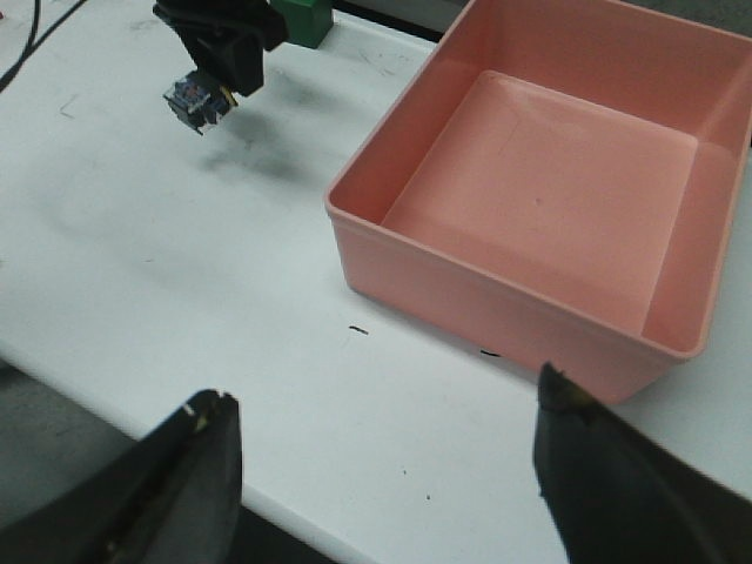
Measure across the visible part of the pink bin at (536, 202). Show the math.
Actual size ~ 23.7 cm
Edge pixels: (372, 134), (727, 234)
Size in pixels = sqrt((727 - 372)**2 + (234 - 134)**2) = 369 px
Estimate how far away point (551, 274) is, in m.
0.457
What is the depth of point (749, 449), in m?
0.386
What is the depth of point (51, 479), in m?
1.094
